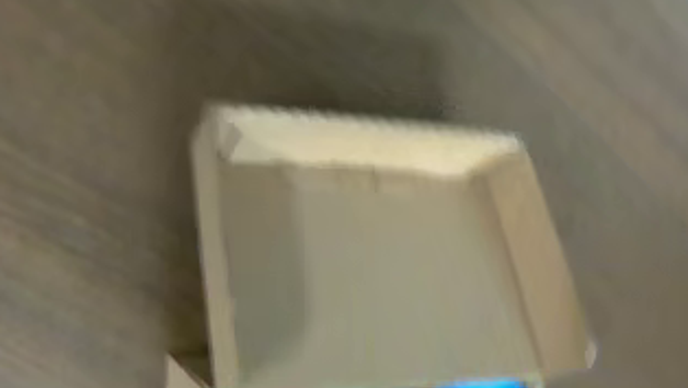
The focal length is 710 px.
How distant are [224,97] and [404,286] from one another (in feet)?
0.50

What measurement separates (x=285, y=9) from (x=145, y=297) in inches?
7.66

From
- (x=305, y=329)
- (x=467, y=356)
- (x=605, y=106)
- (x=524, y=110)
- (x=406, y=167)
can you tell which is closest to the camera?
(x=305, y=329)

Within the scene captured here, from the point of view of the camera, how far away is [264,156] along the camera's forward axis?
393 millimetres

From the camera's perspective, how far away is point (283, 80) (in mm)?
442

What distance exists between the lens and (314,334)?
35.9 centimetres

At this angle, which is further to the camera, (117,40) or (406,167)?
(406,167)

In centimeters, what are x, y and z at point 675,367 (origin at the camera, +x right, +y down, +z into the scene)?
(27.3, 14.4, 61.7)

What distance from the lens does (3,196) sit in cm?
36.8

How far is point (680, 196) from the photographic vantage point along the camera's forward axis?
61.2 centimetres

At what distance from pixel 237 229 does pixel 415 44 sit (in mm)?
195

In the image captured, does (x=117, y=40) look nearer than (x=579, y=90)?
Yes

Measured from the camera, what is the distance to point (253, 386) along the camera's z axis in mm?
331

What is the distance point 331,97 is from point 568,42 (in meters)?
0.20

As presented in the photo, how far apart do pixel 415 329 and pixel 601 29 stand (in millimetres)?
308

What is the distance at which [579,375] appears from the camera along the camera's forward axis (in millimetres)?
567

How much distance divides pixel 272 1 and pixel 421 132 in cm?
12.4

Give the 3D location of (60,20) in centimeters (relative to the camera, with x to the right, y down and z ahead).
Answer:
(-15.7, -9.5, 37.8)

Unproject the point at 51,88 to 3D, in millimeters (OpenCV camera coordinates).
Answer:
(-161, -58, 378)

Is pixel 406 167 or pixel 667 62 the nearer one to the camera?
pixel 406 167

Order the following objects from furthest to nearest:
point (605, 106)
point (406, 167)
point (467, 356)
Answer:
point (605, 106) > point (406, 167) > point (467, 356)

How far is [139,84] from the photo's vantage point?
0.40m

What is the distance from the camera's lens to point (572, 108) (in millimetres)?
554
